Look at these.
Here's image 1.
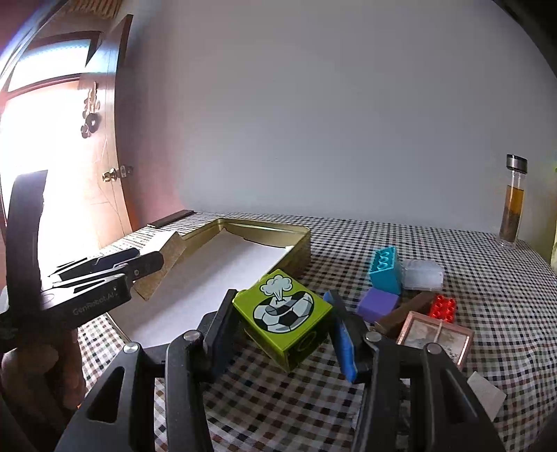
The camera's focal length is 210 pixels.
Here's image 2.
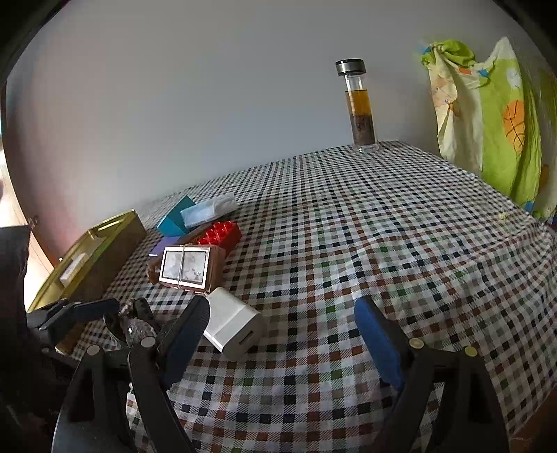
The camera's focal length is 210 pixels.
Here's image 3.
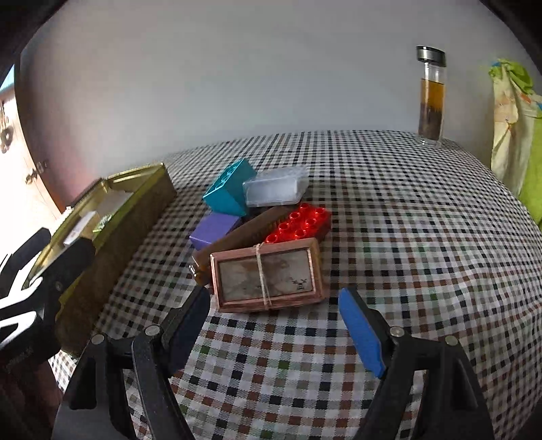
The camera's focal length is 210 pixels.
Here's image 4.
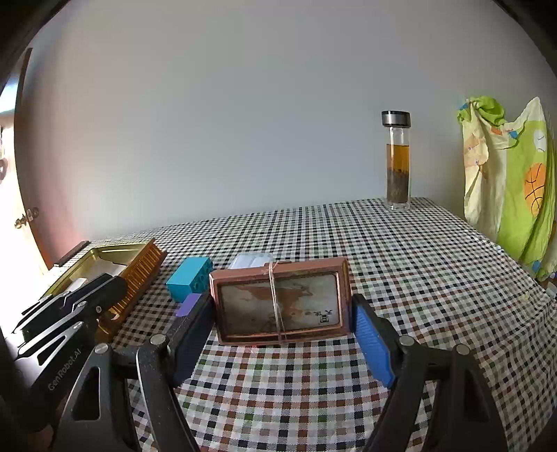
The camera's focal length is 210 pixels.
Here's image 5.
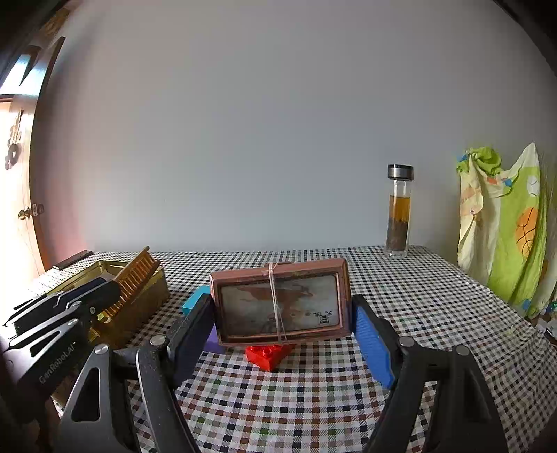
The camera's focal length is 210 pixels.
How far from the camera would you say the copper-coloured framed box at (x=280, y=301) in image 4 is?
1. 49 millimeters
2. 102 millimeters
2. 102 millimeters

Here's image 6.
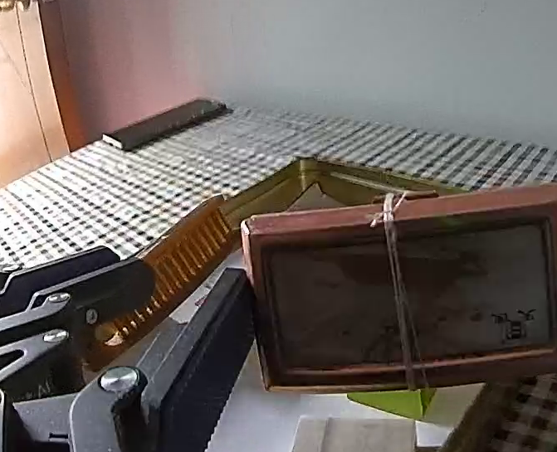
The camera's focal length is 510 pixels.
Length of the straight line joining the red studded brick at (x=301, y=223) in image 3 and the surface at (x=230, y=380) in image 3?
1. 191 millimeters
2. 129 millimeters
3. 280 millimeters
2. 129 millimeters

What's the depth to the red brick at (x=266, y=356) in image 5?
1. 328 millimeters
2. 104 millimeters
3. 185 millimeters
3. 185 millimeters

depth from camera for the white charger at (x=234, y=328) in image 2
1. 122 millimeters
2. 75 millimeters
1. 122 millimeters

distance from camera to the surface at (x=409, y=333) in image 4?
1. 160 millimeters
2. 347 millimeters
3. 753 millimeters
1. 160 millimeters

